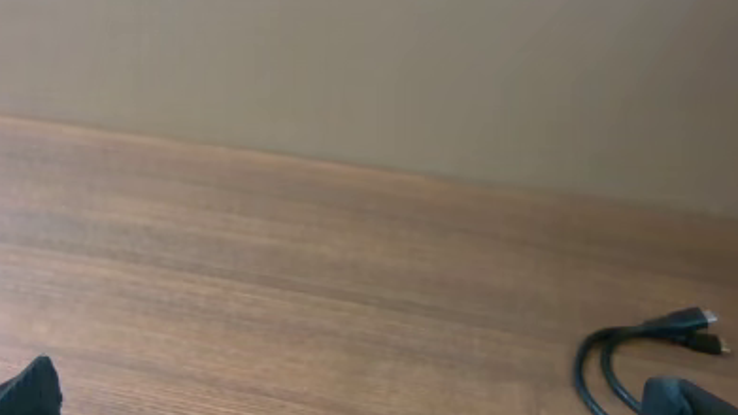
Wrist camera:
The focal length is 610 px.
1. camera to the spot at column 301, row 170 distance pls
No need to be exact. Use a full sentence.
The camera is separated from the spot at column 301, row 170 by 61 cm.
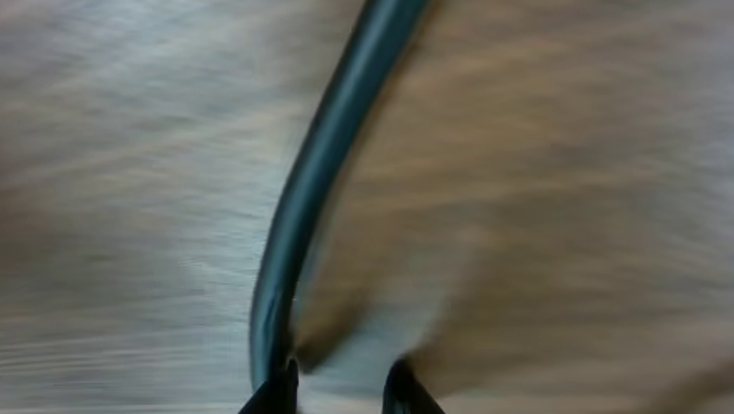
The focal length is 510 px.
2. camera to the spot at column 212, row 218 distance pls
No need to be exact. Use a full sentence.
The camera is separated from the spot at column 212, row 218 by 8 cm.
